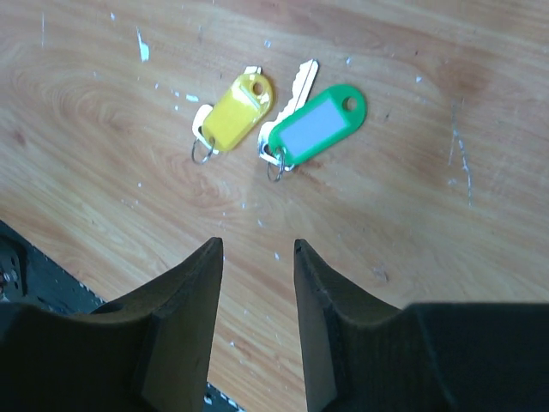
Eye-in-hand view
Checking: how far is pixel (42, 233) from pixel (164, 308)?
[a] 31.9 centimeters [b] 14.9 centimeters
[a] 31.9 centimeters
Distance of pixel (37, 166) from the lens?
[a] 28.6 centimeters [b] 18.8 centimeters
[a] 28.6 centimeters
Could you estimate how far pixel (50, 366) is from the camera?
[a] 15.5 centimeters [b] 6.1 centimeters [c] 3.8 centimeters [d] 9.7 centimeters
[c] 3.8 centimeters
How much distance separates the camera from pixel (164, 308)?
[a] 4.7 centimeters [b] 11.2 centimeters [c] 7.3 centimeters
[c] 7.3 centimeters
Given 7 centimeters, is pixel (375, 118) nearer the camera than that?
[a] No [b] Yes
[a] No
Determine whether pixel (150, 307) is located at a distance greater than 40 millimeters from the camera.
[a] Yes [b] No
[a] Yes
